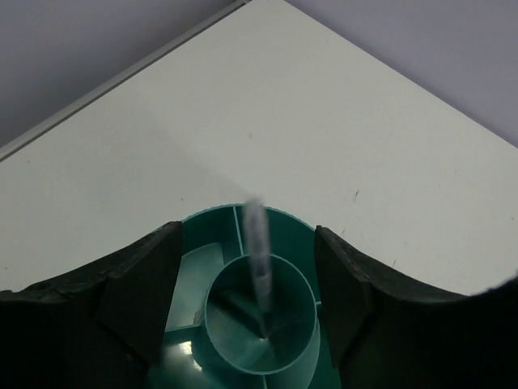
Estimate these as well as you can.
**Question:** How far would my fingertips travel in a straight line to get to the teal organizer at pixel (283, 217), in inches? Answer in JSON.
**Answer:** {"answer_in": 3.2}

